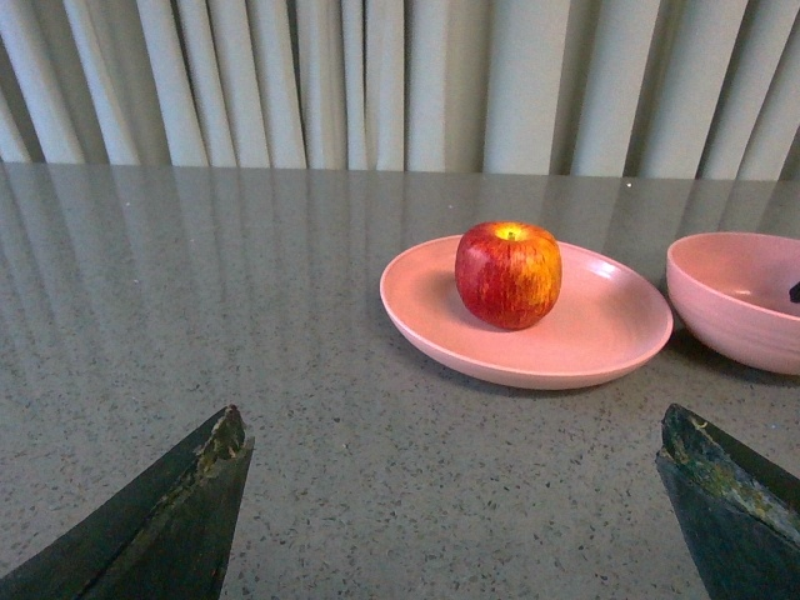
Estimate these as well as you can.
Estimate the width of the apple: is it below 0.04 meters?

no

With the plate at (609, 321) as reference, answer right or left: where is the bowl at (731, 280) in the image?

right

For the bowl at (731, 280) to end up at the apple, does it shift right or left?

left

